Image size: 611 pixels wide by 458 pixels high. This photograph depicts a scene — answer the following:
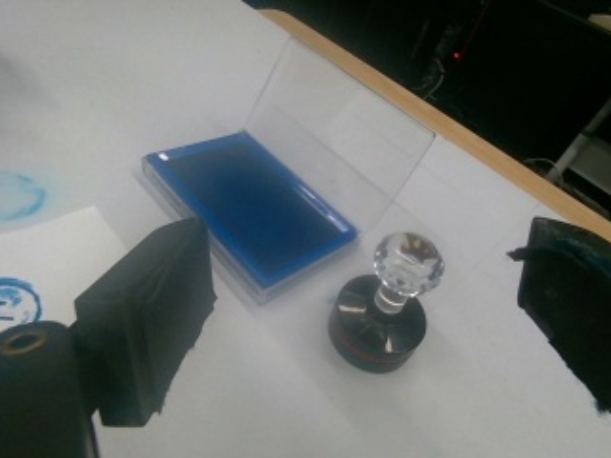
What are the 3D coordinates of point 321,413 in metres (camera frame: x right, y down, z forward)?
(0.008, 0.092, 0.206)

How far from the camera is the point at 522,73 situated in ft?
5.49

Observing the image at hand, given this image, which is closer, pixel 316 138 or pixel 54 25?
pixel 316 138

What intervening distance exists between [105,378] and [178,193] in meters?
0.22

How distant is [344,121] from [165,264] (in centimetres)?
23.9

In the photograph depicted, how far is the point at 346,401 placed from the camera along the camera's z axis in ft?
0.70

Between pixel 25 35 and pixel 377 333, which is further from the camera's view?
pixel 25 35

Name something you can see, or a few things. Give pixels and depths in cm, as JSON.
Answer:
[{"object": "round black stamp", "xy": [384, 315], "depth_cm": 22.2}]

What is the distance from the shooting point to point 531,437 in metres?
0.22

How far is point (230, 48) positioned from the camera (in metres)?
0.49

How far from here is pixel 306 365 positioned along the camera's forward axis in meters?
0.22

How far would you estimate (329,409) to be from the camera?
0.21 m

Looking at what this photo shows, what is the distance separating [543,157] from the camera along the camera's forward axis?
164.9 centimetres

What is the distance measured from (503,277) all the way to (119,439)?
0.27m

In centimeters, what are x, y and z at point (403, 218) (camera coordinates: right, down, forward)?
(8.1, -0.9, 33.5)

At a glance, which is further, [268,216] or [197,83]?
[197,83]

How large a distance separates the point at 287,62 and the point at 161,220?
14.9cm

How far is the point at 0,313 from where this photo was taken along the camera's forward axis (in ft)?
0.68
